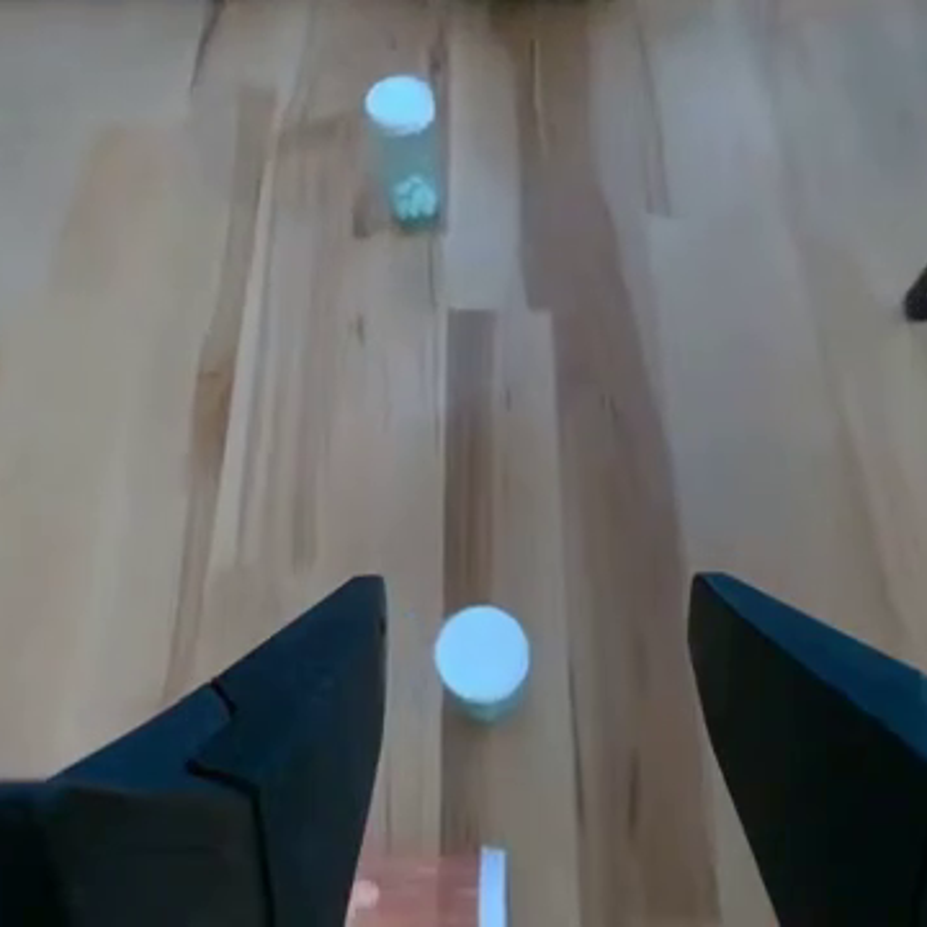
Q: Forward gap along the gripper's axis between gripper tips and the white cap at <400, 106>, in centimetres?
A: 25.5
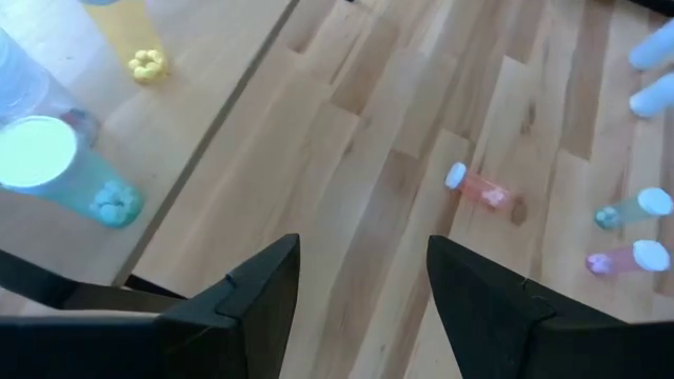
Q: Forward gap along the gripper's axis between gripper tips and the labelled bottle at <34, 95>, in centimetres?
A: 4.5
